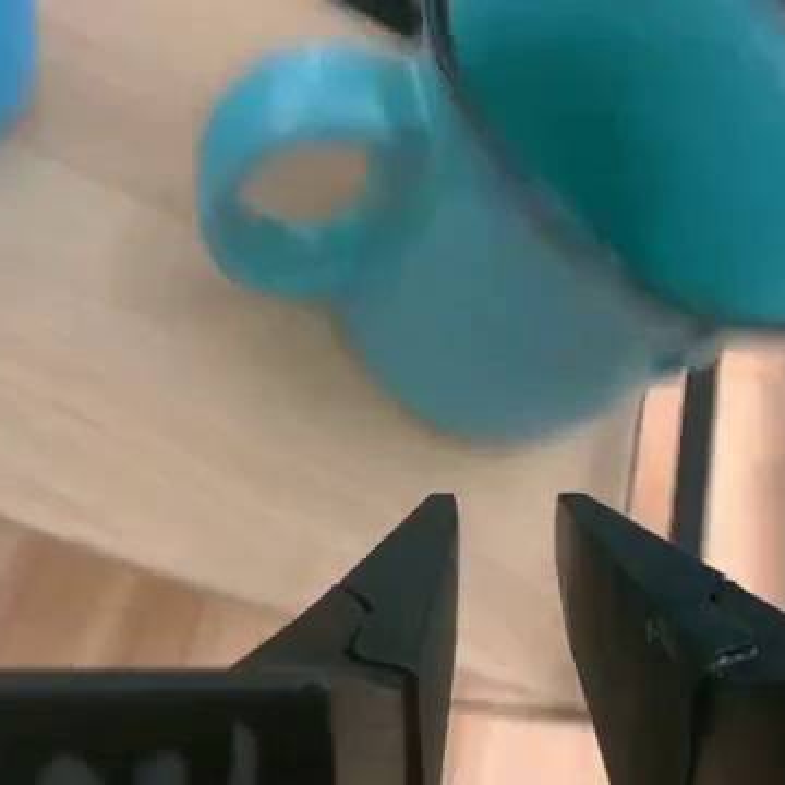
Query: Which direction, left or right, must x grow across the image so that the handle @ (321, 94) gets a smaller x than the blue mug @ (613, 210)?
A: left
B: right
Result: B
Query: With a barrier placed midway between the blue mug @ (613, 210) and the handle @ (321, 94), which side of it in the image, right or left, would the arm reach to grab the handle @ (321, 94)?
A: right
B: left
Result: B
